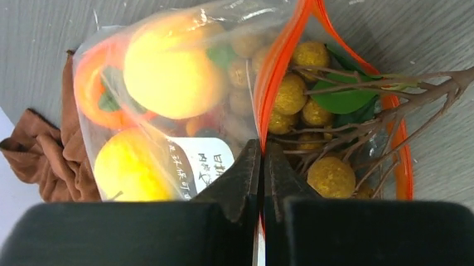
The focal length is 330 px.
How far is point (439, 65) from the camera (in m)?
0.19
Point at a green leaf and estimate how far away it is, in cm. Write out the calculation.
Position in the image: (221, 55)
Edge pixels: (214, 61), (228, 45)
Span in the image = sqrt((228 - 214)^2 + (61 - 45)^2) = 21 px
Real span ≈ 1.4 cm
Distance from the camera = focal length * real span / span in the image = 330 * 1.4 / 21 = 22.0 cm
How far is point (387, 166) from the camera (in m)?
0.21
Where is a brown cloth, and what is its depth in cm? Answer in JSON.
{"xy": [45, 155], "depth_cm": 55.6}
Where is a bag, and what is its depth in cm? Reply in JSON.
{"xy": [176, 88], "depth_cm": 21.2}
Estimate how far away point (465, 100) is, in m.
0.19
